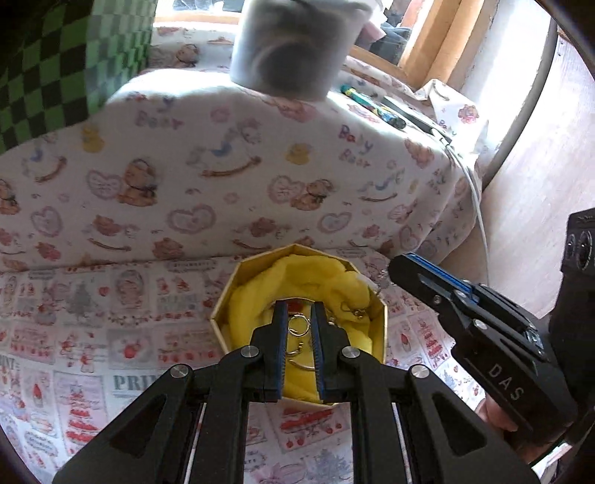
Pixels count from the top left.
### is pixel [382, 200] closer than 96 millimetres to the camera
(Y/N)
N

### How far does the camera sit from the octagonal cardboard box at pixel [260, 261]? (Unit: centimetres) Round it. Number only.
17

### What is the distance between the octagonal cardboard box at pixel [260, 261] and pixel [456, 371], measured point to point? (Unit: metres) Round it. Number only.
0.27

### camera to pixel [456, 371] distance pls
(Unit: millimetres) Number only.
199

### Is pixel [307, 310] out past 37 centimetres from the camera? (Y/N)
N

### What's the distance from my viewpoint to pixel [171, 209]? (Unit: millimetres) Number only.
144

